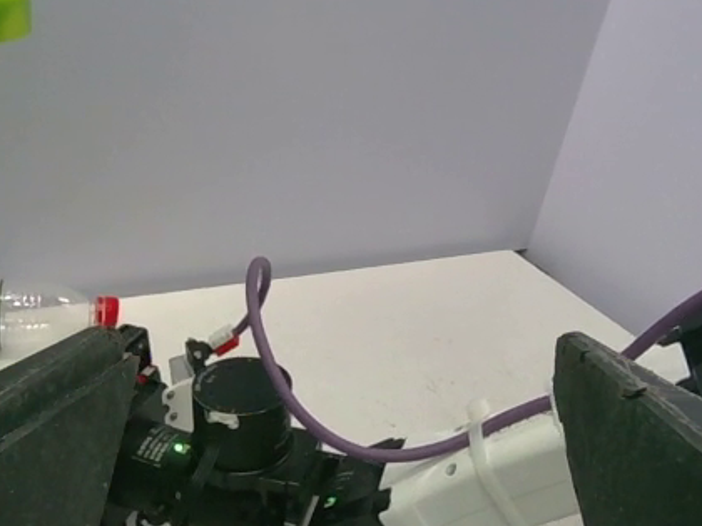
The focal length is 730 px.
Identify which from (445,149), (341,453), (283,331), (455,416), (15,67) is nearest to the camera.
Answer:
(341,453)

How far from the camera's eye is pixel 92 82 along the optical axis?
0.669m

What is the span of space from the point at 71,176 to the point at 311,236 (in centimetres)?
30.1

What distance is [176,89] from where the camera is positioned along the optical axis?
28.09 inches

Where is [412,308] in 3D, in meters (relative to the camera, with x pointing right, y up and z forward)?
(0.074, -0.055, 0.879)

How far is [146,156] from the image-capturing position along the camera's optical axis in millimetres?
733

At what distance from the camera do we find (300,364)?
736 mm

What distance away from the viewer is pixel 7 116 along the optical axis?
0.646 meters

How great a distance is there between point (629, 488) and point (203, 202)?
72.6 cm

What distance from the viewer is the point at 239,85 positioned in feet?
2.453

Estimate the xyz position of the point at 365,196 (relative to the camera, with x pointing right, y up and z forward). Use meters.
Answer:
(0.018, 0.084, 0.912)

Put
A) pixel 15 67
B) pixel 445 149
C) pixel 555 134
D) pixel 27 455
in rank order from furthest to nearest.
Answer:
1. pixel 555 134
2. pixel 445 149
3. pixel 15 67
4. pixel 27 455

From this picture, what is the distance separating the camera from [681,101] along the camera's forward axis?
2.960ft

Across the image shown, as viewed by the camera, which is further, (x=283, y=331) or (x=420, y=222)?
(x=420, y=222)

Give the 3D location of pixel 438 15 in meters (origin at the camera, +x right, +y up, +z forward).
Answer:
(0.102, 0.286, 0.834)

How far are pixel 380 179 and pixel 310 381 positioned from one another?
30.6cm

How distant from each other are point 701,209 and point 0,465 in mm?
936

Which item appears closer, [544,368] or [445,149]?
[544,368]

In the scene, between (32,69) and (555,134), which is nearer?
(32,69)

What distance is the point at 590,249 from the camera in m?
1.043

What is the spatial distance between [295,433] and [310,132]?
18.31 inches

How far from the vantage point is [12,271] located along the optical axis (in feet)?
2.362

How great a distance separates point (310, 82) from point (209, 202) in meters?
0.171
